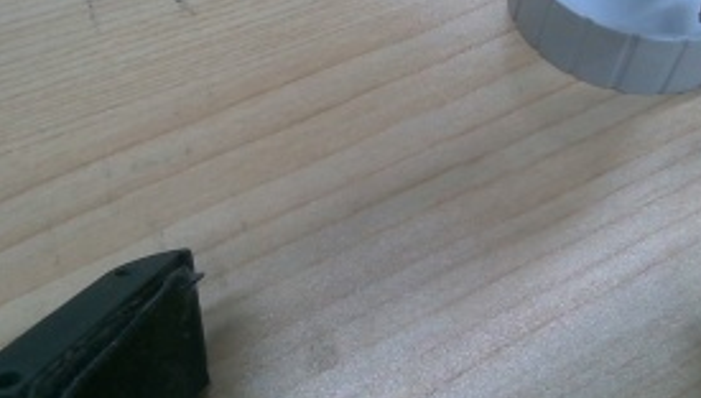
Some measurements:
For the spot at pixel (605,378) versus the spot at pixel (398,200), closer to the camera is the spot at pixel (605,378).
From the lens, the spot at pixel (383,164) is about 114 millimetres away.
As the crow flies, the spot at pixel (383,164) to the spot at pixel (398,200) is 9 millimetres.
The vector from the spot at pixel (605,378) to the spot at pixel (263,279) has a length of 63 millimetres.
